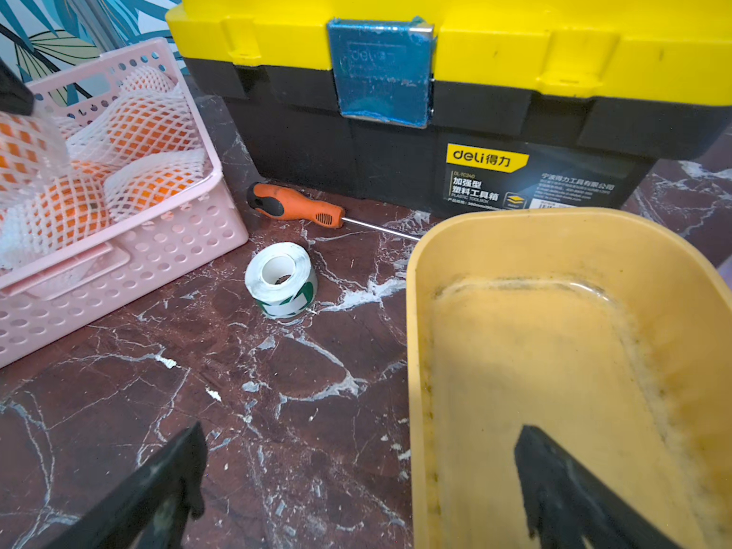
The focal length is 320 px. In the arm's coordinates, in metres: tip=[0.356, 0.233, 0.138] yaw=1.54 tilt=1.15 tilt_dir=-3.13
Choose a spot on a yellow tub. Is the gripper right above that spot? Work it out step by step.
Yellow tub: at (551, 233)
Spot straight below the gripper: (381, 491)
Gap right in the image: about 0.123 m
Gap up in the image: about 0.130 m
Image right, in the arm's axes = (cos(yaw), sin(yaw)) = (cos(1.54), sin(1.54)) = (0.031, 1.000)
Image up, in the arm's axes = (-sin(yaw), cos(yaw)) = (-1.000, 0.031)
Move = gap right * image right + gap up * image up = 0.123 * (0.031, 1.000) + 0.130 * (-1.000, 0.031) = (-0.126, 0.127) m
Target = tip + move = (0.356, 0.233) + (-0.126, 0.127) = (0.230, 0.360) m
Length of the move = sqrt((-0.126)^2 + 0.127^2) = 0.179 m
Lined up (within 0.02 m)? 0.179 >= 0.02, so no
